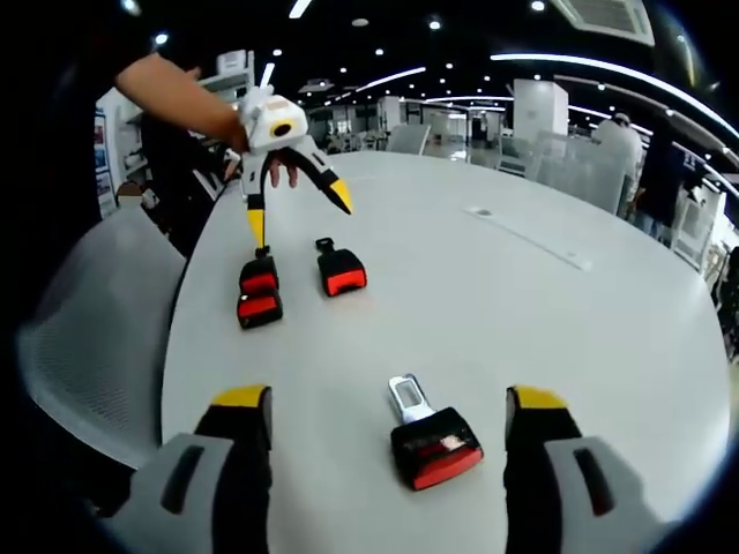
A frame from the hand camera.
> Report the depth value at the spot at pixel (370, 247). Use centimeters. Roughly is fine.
37 centimeters
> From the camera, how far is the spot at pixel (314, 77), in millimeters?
4269 millimeters
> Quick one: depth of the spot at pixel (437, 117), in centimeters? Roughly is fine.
527 centimeters
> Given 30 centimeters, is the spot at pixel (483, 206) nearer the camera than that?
No
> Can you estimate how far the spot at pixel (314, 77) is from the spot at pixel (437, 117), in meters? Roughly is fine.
3.35 meters
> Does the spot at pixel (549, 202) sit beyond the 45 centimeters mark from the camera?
Yes
